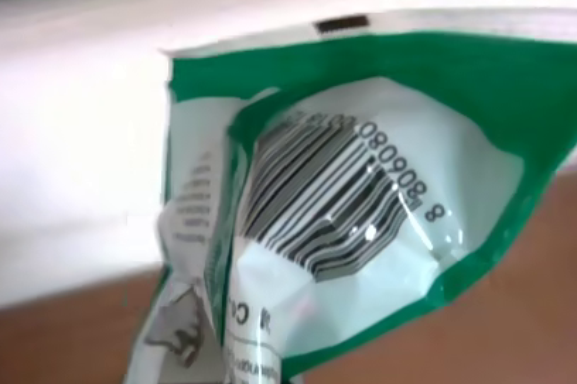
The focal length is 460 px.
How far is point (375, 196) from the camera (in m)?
0.09
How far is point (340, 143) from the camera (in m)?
0.09
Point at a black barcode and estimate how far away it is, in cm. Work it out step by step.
Pixel: (324, 206)
Edges: (267, 131), (358, 268)
Span in pixels = √((358 - 267)² + (268 - 131)²) = 164 px
True span ≈ 3.3 cm
Distance from the camera = focal length · true span / span in pixels = 460 · 3.3 / 164 = 9.3 cm
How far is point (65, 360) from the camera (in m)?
0.62
